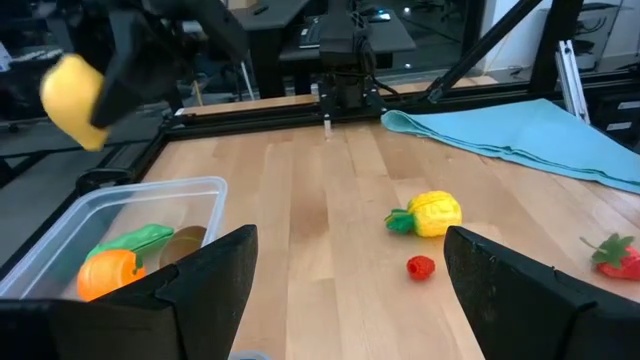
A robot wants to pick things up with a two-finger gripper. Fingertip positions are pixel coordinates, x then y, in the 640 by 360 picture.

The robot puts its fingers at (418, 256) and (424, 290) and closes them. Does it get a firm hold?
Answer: Yes

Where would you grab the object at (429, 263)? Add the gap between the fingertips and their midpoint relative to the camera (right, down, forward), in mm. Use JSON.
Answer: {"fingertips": [[398, 291], [441, 254]], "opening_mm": 66, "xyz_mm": [95, 86, 312]}

